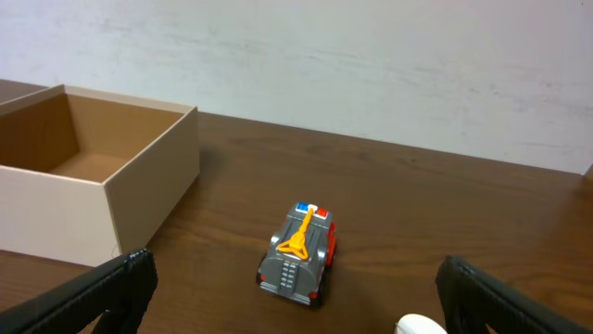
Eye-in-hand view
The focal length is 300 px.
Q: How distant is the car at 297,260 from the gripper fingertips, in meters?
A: 0.148 meters
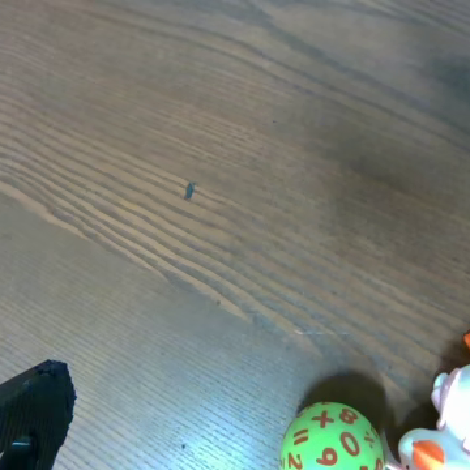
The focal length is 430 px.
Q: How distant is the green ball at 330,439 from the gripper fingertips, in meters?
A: 0.184 meters
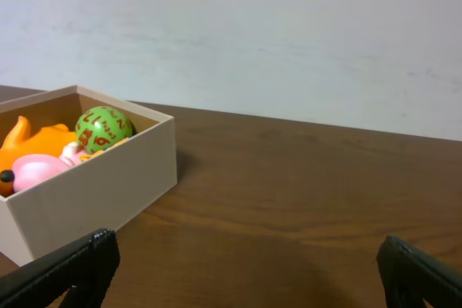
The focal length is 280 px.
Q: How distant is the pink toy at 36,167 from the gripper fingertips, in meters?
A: 0.287 meters
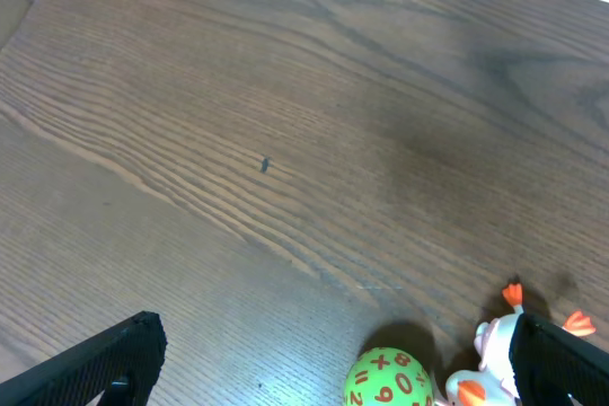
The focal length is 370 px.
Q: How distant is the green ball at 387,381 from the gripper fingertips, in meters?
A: 0.184 meters
